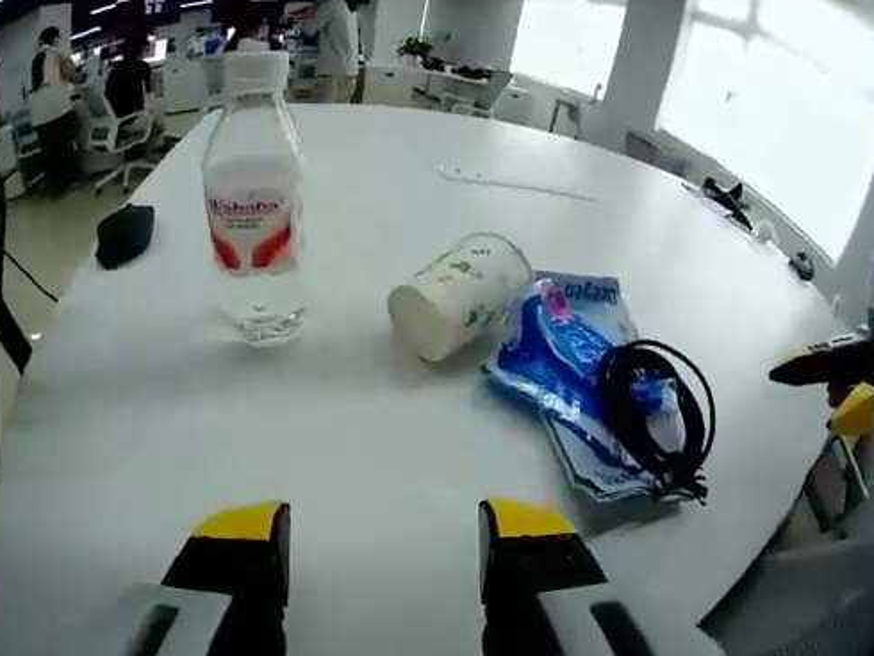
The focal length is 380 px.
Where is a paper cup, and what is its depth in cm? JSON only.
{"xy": [455, 298], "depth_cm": 21.5}
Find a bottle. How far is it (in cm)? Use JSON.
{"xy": [254, 164], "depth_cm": 15.5}
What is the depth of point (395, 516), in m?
0.172
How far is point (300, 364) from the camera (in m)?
0.233
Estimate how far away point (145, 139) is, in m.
2.042
